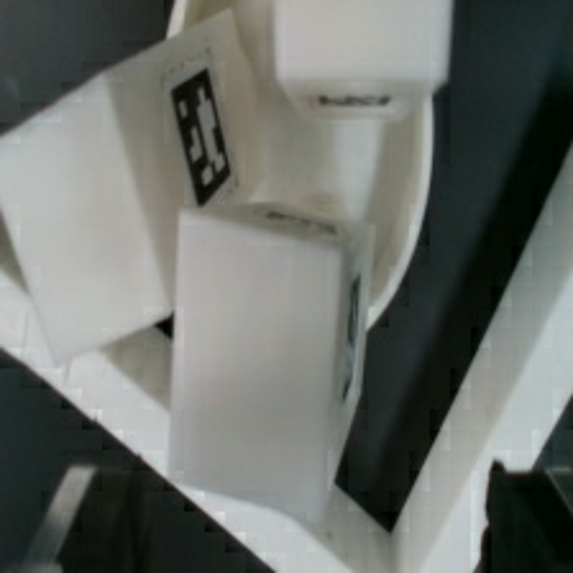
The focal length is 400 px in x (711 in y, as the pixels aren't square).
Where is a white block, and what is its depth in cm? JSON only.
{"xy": [93, 188], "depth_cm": 9.6}
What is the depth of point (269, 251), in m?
0.09
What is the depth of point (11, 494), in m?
0.24
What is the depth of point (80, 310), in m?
0.10
